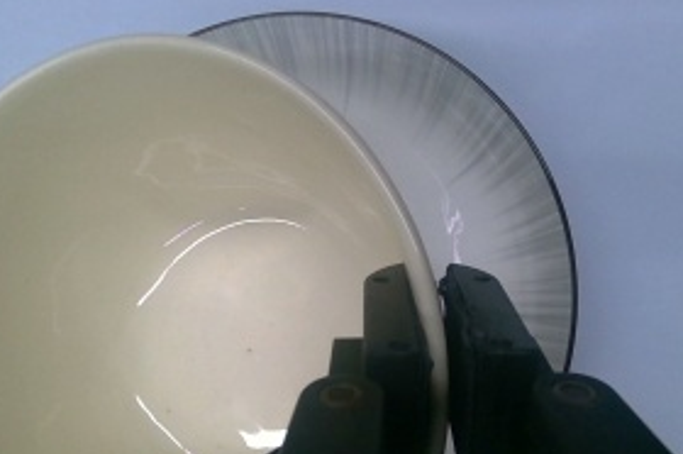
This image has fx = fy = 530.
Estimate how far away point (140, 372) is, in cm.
15.0
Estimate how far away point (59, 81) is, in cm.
8.7
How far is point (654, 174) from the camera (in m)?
0.184
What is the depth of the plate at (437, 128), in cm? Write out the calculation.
True size ~ 12.4 cm
Opposite edges: (295, 12), (574, 295)
Apparent size = sqrt((574 - 295)**2 + (295 - 12)**2) = 397 px
Depth = focal length * true size / apparent size = 530 * 12.4 / 397 = 16.6 cm
